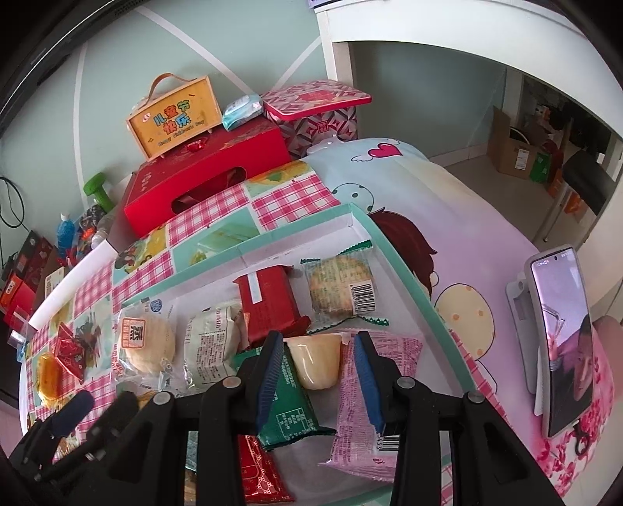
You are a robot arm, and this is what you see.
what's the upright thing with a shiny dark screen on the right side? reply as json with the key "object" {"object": "smartphone"}
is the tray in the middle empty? no, it has snacks in it
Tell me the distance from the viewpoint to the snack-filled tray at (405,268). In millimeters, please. 181 millimetres
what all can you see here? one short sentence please there's a tray of wrapped snacks, a phone on a stand, a few boxes, a patterned tablecloth and a black gripper.
